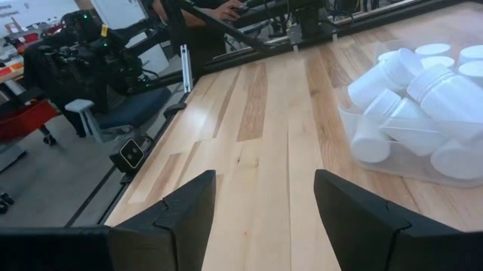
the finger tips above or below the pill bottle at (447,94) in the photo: below
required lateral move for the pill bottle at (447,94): right
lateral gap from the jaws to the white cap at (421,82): 16.0 cm to the right
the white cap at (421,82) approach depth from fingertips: 14.1 cm
